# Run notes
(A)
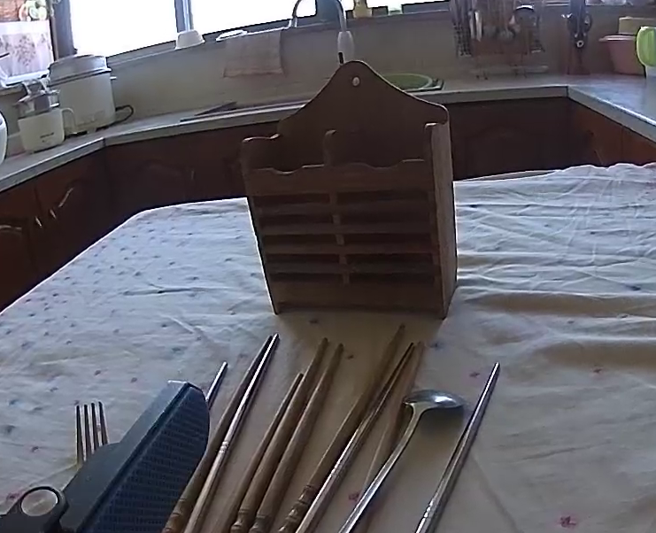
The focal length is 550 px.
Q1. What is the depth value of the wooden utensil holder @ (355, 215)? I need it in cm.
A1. 38.2 cm

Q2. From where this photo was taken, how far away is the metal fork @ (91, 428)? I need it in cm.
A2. 31.7 cm

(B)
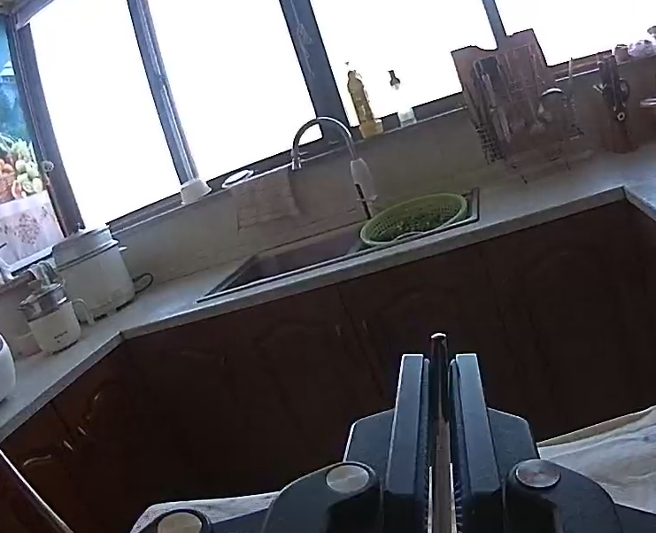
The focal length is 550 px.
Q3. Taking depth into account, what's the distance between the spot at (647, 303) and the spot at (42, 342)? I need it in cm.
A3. 171.8 cm

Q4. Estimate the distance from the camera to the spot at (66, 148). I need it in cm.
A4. 228.1 cm

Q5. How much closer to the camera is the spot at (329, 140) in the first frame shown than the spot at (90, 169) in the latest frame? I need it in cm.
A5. 190.9 cm

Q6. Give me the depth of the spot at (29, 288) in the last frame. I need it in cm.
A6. 163.1 cm

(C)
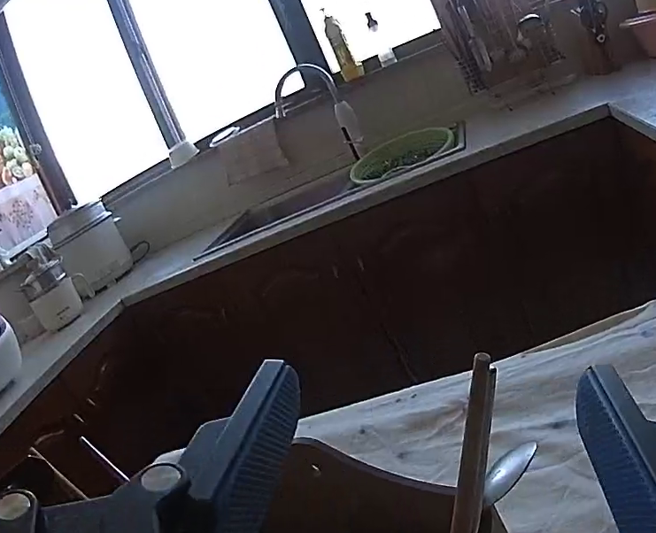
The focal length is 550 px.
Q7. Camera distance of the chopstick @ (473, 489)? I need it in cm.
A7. 15.9 cm

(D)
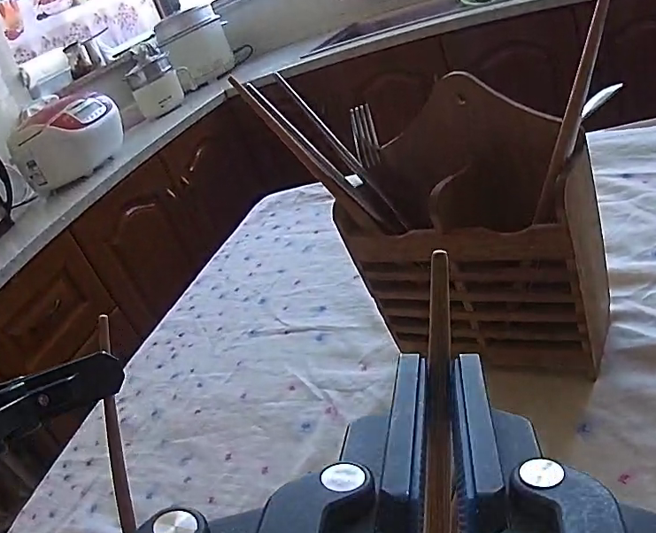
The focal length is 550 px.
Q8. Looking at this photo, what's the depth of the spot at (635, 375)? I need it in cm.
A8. 29.0 cm

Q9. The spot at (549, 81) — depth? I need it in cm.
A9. 123.0 cm

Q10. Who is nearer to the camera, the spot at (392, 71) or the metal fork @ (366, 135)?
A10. the metal fork @ (366, 135)

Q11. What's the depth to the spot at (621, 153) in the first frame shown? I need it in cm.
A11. 90.3 cm

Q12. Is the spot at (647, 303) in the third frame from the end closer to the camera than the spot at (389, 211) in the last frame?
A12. no

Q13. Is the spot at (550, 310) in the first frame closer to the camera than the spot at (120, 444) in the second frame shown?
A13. yes

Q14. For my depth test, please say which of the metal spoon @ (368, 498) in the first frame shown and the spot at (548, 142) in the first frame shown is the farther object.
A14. the spot at (548, 142) in the first frame shown

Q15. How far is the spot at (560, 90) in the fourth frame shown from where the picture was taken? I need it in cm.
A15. 123.1 cm

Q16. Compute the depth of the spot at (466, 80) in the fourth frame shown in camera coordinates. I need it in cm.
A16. 30.2 cm

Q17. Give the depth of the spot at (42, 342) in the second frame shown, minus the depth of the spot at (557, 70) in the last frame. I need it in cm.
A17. 34.9 cm

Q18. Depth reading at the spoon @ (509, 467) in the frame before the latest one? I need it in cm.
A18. 18.8 cm

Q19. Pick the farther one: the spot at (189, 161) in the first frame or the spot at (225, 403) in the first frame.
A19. the spot at (189, 161) in the first frame

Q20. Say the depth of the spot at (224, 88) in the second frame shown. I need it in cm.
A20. 203.2 cm

